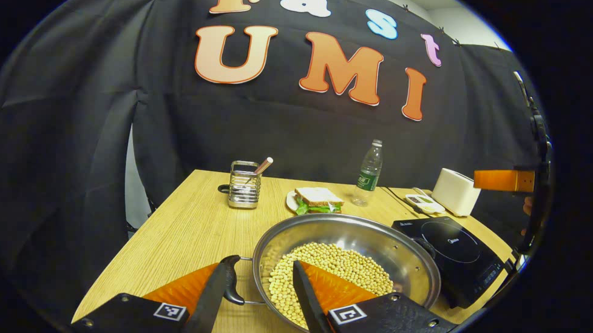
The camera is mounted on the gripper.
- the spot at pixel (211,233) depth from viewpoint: 30.1 cm
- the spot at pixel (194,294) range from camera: 7.8 cm
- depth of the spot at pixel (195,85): 60.5 cm
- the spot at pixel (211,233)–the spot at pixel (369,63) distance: 87.5 cm
